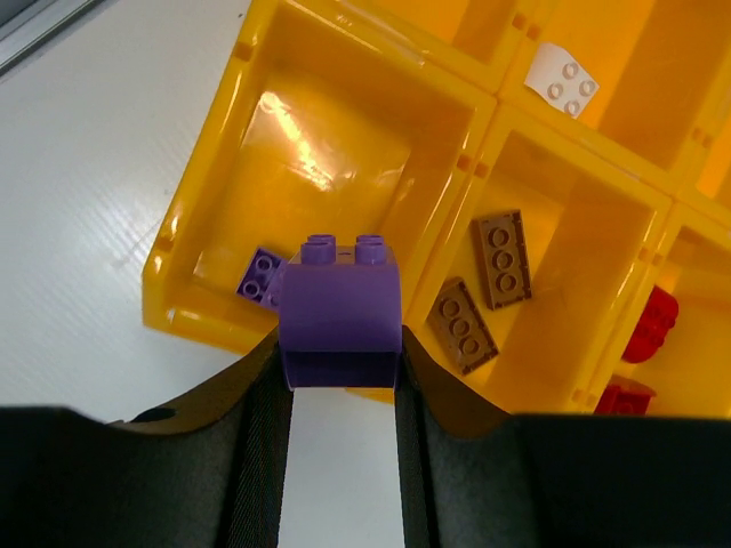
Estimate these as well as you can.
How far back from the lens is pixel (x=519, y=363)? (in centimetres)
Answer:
It's roughly 30.3 cm from the lens.
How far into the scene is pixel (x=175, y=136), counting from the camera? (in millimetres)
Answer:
About 258 mm.
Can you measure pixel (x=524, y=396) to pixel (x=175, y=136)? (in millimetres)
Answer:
About 270 mm, straight-line.
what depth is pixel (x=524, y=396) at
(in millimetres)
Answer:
It's 291 mm away.
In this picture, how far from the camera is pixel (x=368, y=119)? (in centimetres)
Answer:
Roughly 27.5 cm.
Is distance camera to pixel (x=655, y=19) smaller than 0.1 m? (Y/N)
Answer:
N
